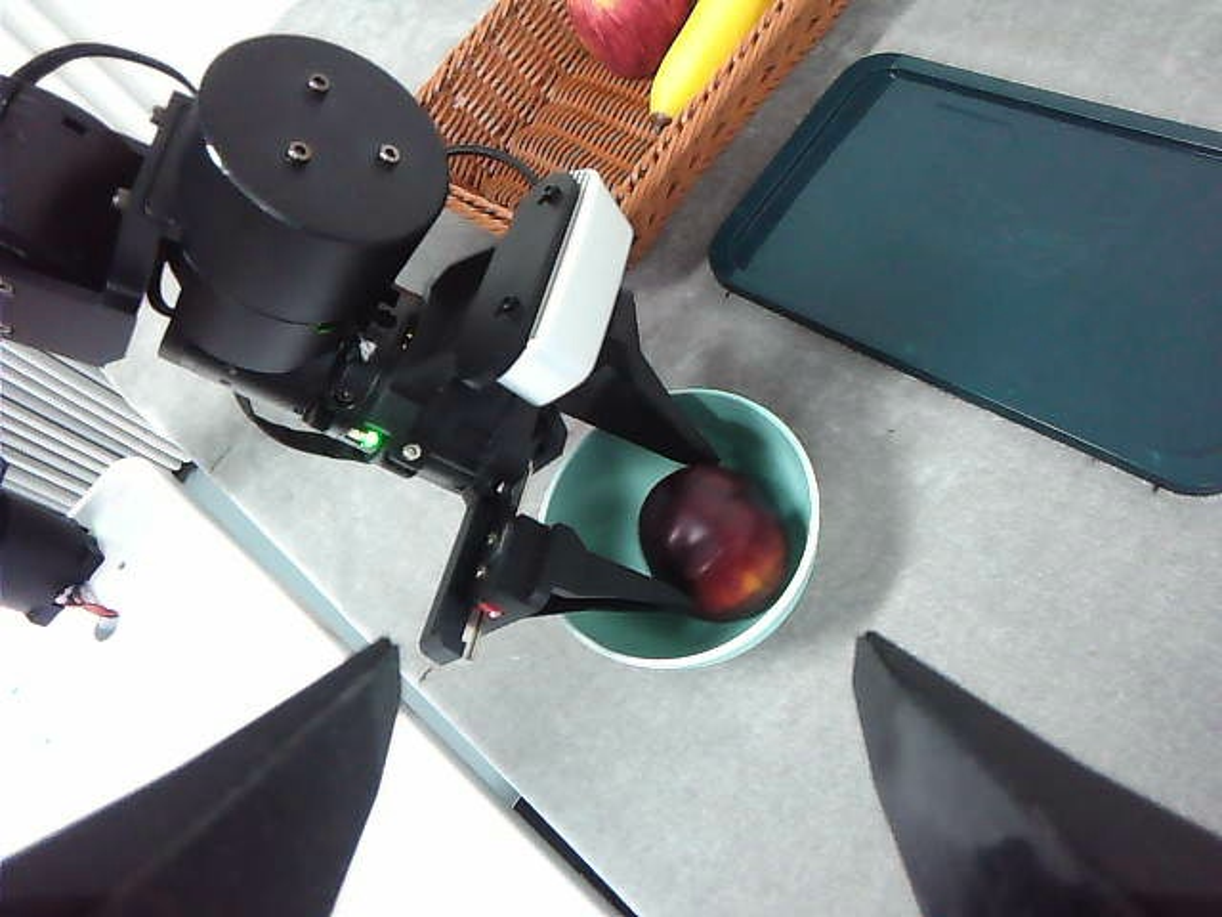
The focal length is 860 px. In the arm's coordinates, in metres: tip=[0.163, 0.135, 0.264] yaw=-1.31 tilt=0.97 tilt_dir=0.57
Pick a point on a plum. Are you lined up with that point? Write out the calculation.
Plum: pixel (715, 539)
Going straight down, the gripper lands at: (883, 851)
Error right in the picture ≈ -0.038 m
Error up in the picture ≈ 0.101 m
Picture right, in the arm's axes = (cos(yaw), sin(yaw)) = (cos(-1.31), sin(-1.31)) = (0.258, -0.966)
Picture up, in the arm's axes = (-sin(yaw), cos(yaw)) = (0.966, 0.258)
Move = error right * picture right + error up * picture up = -0.038 * (0.258, -0.966) + 0.101 * (0.966, 0.258) = (0.088, 0.063) m
Goal = tip + move = (0.163, 0.135) + (0.088, 0.063) = (0.251, 0.198) m
Distance to move = sqrt(0.088^2 + 0.063^2) = 0.108 m
Lined up (within 0.02 m)? 0.108 >= 0.02, so no
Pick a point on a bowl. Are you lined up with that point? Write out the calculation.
Bowl: pixel (613, 480)
Going straight down, the gripper lands at: (883, 851)
Error right in the picture ≈ -0.093 m
Error up in the picture ≈ 0.152 m
Picture right, in the arm's axes = (cos(yaw), sin(yaw)) = (cos(-1.31), sin(-1.31)) = (0.258, -0.966)
Picture up, in the arm's axes = (-sin(yaw), cos(yaw)) = (0.966, 0.258)
Move = error right * picture right + error up * picture up = -0.093 * (0.258, -0.966) + 0.152 * (0.966, 0.258) = (0.123, 0.129) m
Goal = tip + move = (0.163, 0.135) + (0.123, 0.129) = (0.286, 0.264) m
Distance to move = sqrt(0.123^2 + 0.129^2) = 0.178 m
Lined up (within 0.02 m)? 0.178 >= 0.02, so no
